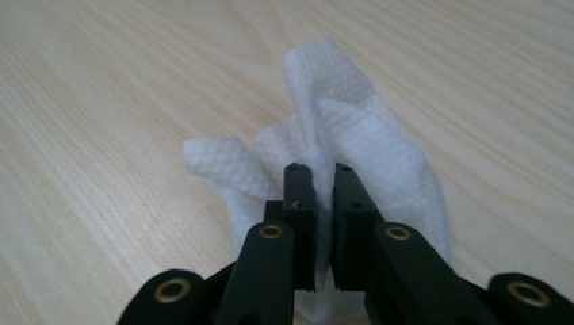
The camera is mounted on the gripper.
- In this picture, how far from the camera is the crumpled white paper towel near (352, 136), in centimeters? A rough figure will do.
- 11 cm
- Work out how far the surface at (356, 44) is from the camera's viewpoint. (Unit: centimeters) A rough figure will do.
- 14 cm
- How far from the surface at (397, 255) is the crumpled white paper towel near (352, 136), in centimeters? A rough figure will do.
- 5 cm
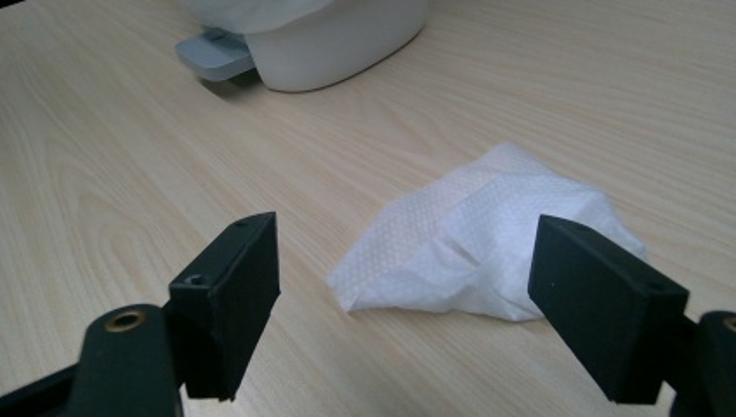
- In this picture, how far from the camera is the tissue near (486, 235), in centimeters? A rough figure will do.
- 17 cm
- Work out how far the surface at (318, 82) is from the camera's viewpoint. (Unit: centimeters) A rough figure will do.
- 28 cm
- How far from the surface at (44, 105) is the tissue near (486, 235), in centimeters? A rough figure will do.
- 37 cm
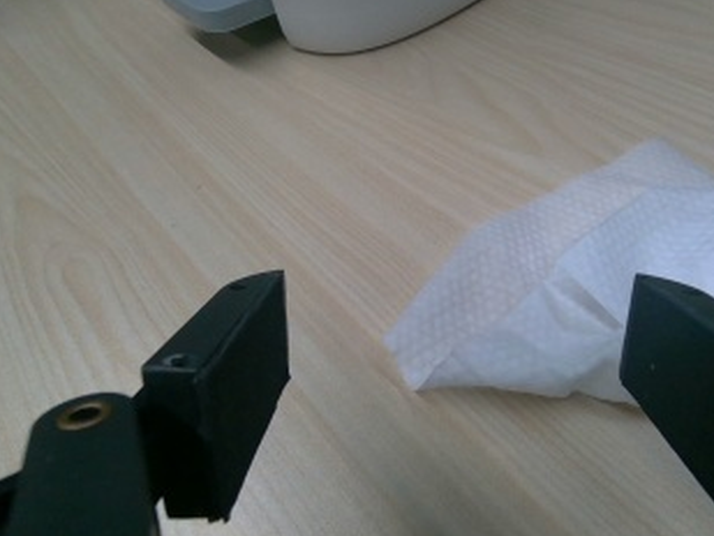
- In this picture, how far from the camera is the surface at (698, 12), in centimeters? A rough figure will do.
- 24 cm
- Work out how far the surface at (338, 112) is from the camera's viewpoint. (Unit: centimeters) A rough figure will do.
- 23 cm
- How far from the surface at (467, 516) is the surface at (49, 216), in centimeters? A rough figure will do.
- 20 cm
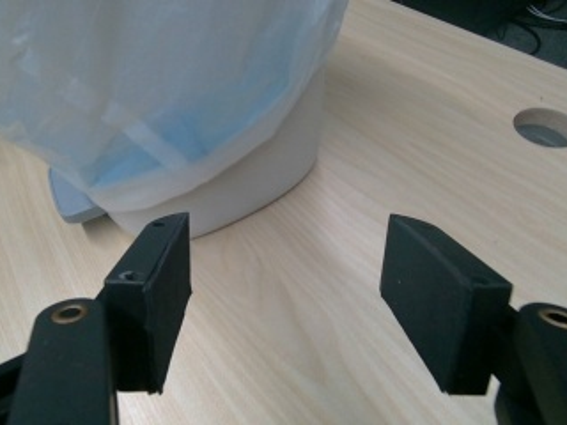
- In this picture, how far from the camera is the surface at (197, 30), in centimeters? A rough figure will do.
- 16 cm
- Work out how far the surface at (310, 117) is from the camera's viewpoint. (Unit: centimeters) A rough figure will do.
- 27 cm
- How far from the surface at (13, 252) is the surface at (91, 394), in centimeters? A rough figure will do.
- 30 cm
